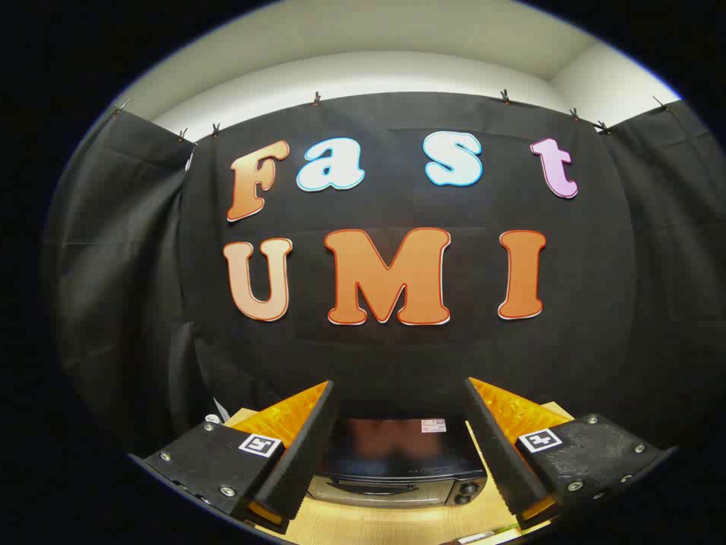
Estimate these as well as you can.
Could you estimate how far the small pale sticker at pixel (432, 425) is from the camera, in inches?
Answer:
The camera is 16.1 in from the small pale sticker at pixel (432, 425).
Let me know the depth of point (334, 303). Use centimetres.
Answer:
The depth is 71.6 cm.
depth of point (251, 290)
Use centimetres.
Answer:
Point (251, 290) sits about 77.7 cm away.
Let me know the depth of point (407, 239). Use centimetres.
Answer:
67.6 cm.
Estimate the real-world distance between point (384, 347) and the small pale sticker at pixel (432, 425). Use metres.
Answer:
Somewhere around 0.311 m.
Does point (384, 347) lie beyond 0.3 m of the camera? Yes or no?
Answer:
yes
